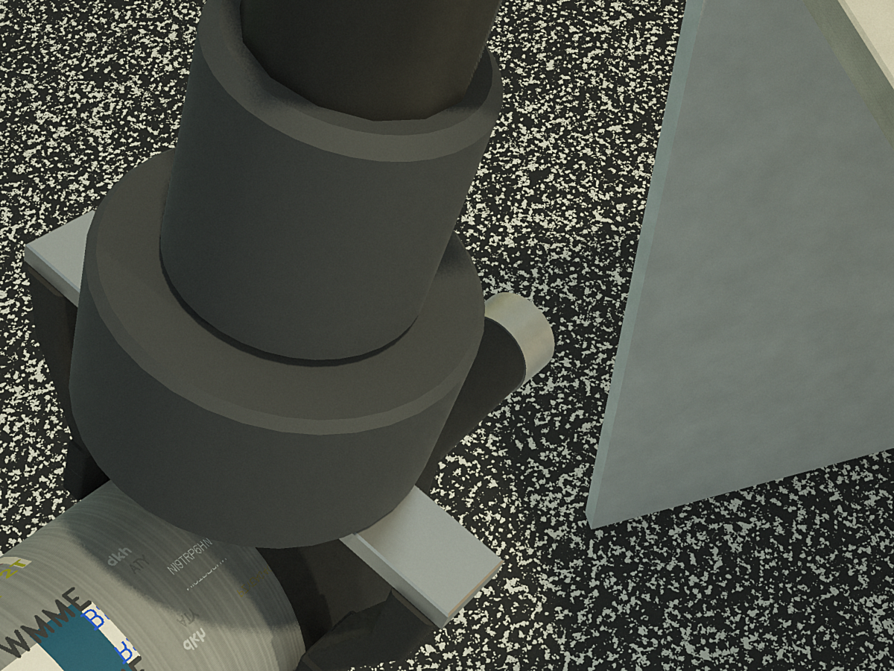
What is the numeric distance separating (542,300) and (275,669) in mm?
1279

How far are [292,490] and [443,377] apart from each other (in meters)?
0.037

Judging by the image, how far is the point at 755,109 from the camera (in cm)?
90.8

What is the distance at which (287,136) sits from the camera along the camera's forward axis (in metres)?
0.215

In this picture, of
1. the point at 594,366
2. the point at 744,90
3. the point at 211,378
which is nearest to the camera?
the point at 211,378

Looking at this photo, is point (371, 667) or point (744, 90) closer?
point (744, 90)

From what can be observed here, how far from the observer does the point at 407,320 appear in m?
0.261

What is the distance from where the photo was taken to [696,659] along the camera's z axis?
1.359 meters

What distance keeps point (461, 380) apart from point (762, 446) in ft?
3.826

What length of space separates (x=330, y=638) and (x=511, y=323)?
147mm

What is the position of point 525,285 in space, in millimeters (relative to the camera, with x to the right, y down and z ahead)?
(94, -60, 1608)

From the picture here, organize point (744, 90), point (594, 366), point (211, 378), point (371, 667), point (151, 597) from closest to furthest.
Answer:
point (211, 378) < point (151, 597) < point (744, 90) < point (371, 667) < point (594, 366)

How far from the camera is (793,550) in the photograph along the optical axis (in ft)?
4.669

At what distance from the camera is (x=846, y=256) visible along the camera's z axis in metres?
1.107

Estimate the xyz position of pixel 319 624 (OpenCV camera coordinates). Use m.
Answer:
(-0.033, 0.074, 0.344)

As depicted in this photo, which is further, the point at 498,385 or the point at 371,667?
the point at 371,667

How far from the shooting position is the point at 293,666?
34.0 cm

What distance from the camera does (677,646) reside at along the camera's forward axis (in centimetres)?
136.6

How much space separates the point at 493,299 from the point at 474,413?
1.89 inches

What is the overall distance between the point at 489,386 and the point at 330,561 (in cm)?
10.1

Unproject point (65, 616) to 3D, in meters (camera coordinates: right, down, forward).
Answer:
(-0.086, 0.064, 0.305)

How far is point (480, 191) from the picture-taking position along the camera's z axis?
1685 millimetres
